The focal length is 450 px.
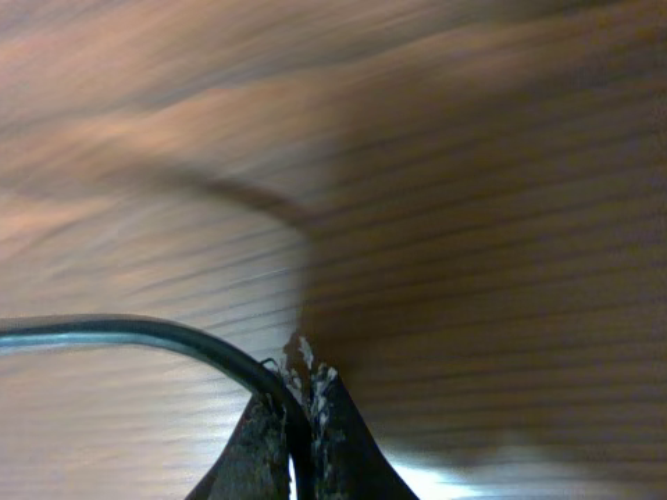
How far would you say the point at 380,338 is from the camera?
0.321 ft

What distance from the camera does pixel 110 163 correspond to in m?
0.107

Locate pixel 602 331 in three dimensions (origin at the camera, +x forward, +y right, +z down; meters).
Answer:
(0.089, 0.050, 0.015)

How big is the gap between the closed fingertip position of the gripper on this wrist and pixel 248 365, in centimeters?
1.5

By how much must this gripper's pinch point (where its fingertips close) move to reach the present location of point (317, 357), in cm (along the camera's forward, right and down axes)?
(0.7, 0.5, -1.0)

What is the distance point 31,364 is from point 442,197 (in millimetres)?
118

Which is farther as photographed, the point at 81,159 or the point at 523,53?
the point at 81,159

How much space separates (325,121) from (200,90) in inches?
1.20

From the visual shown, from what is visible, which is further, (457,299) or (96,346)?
(96,346)

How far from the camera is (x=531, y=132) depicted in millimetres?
88

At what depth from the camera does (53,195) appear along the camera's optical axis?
111 millimetres

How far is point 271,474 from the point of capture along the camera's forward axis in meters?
0.061

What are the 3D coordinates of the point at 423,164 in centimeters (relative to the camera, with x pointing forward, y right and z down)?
(9.2, 1.8, -1.7)

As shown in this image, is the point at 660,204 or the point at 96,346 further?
the point at 96,346

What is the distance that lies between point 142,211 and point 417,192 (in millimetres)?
65

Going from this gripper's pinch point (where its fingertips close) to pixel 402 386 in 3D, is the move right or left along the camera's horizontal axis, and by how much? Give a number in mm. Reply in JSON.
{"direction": "right", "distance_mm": 24}

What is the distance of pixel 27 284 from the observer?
116mm

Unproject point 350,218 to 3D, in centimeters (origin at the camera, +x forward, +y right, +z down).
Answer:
(9.6, 0.3, -0.7)

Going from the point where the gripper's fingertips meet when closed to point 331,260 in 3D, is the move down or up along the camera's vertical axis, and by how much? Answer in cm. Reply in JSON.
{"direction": "up", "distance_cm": 3.2}

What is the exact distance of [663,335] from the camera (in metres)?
0.087

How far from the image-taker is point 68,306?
11.4cm

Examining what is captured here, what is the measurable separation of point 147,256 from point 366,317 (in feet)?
0.181

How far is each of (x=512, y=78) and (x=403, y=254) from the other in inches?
1.53

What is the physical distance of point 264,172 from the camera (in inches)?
3.90

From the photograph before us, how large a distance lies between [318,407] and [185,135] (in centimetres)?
6.7
